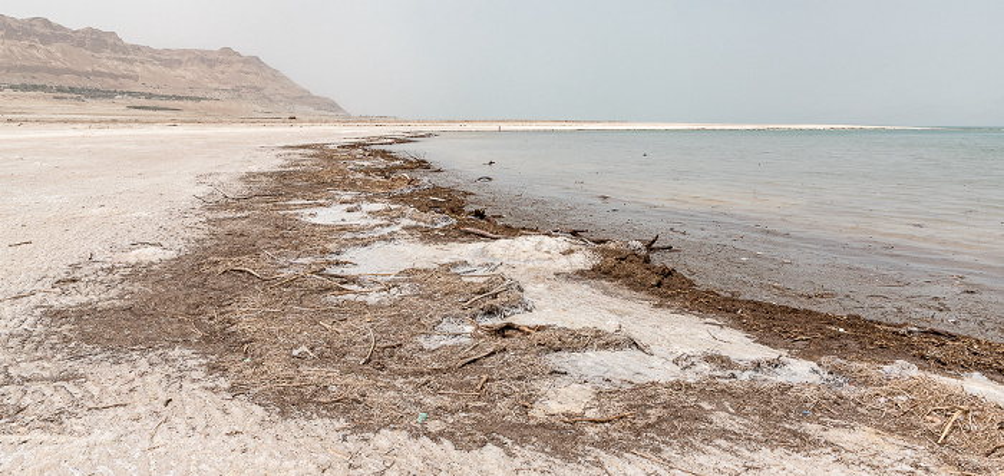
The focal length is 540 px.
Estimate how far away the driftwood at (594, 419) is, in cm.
310.5
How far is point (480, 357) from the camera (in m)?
3.86
